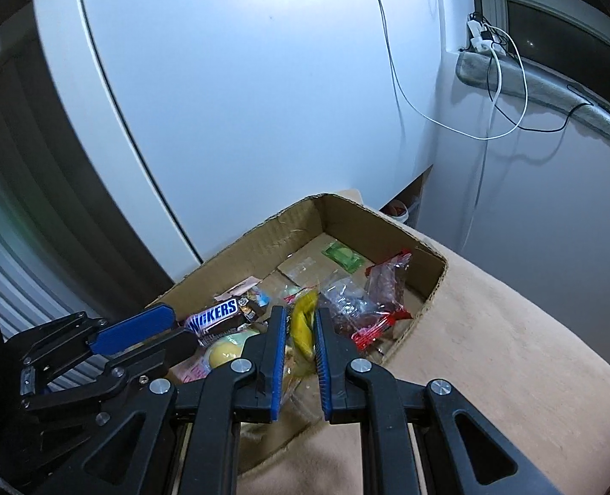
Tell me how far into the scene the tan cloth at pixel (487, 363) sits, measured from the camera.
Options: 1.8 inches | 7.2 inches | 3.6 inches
7.2 inches
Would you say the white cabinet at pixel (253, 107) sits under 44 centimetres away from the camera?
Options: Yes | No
Yes
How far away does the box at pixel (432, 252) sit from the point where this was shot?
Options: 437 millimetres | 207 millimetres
207 millimetres
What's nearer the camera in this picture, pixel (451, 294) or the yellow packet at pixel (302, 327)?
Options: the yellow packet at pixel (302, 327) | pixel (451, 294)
the yellow packet at pixel (302, 327)
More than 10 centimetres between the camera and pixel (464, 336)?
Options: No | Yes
Yes
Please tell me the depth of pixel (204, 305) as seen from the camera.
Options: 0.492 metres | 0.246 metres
0.246 metres
